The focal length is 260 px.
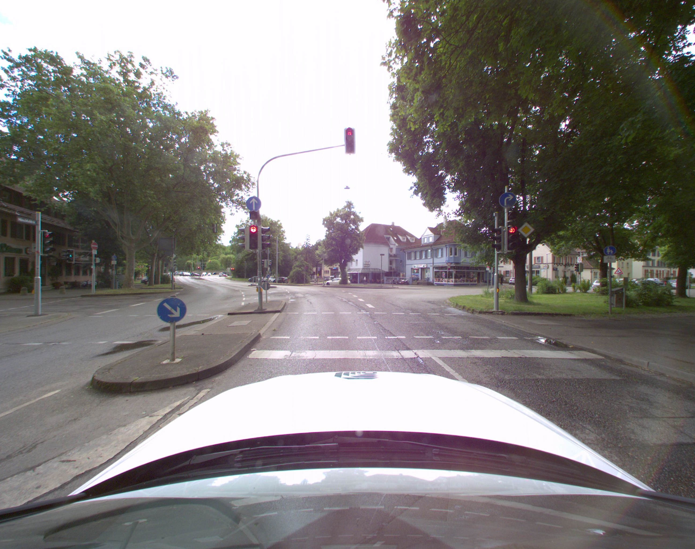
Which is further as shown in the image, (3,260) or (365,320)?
(3,260)

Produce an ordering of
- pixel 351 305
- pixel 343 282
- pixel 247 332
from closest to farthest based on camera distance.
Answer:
pixel 247 332 → pixel 351 305 → pixel 343 282

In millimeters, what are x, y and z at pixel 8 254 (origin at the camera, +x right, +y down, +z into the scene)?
(-27838, -1492, 21077)

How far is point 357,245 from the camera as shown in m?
34.4

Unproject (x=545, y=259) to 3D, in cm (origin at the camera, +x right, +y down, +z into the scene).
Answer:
(3762, -261, 5074)

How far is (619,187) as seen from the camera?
28.5 feet

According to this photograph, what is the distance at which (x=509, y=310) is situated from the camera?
10507 mm

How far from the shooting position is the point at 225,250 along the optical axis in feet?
176

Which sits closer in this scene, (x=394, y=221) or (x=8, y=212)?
(x=8, y=212)

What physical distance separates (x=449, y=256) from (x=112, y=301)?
4174 centimetres

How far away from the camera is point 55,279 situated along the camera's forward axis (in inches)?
1049

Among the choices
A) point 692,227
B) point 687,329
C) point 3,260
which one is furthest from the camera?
point 3,260

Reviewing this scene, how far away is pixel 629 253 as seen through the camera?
22688mm

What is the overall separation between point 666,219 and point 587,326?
13.0 m

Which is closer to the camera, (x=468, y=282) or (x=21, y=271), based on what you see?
(x=21, y=271)

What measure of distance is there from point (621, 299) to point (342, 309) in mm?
14555

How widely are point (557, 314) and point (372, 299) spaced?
923 centimetres

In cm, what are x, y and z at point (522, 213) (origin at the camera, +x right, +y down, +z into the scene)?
(874, -303, 1333)

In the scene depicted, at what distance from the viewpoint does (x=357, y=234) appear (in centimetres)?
3449

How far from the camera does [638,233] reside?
24953 millimetres

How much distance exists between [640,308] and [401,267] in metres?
48.8

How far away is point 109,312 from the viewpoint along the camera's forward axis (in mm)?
11492

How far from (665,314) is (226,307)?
64.8 feet
